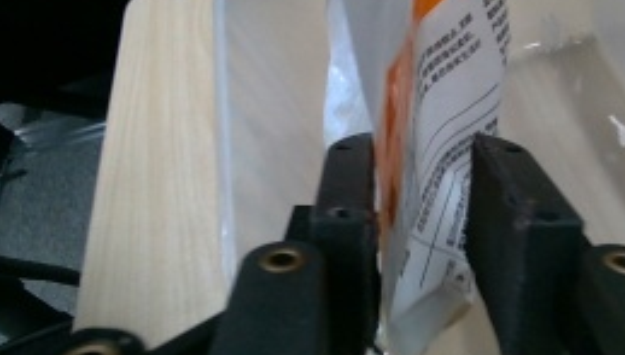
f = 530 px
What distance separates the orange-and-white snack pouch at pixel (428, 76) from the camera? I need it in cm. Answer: I'd estimate 11.1cm.
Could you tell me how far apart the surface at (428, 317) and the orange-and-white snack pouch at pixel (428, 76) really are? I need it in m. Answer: Around 0.054m, point to point.
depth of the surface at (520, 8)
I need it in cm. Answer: It's roughly 20.8cm from the lens.
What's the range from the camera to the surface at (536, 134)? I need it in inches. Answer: 8.2in, roughly.
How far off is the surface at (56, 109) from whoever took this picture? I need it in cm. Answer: Its depth is about 120.3cm.
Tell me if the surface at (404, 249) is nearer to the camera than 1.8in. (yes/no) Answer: No.
